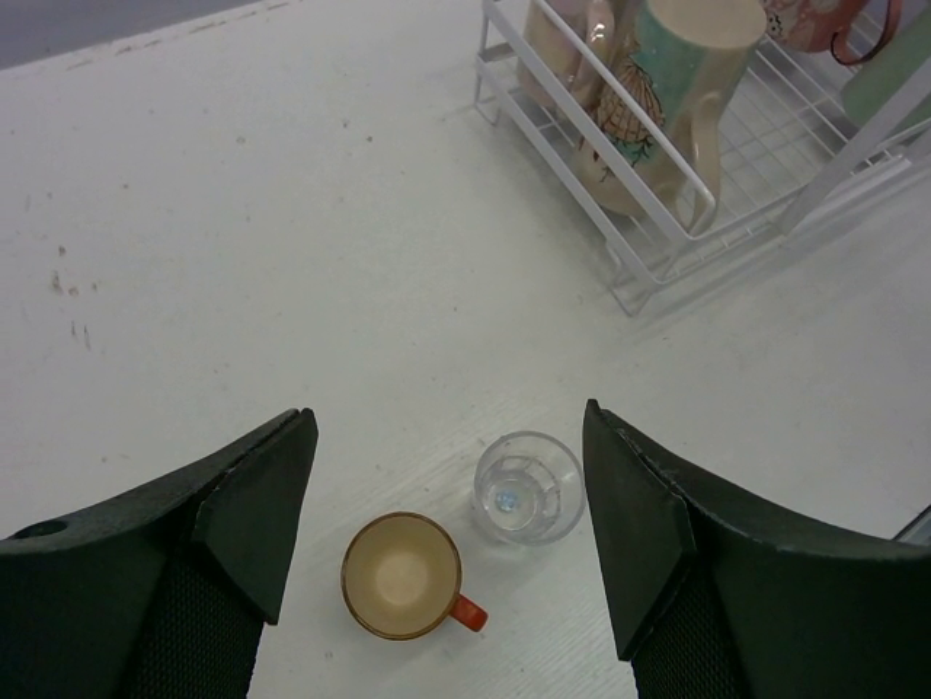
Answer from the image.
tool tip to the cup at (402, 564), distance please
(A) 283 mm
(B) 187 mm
B
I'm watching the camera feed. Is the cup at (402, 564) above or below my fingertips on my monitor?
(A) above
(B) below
B
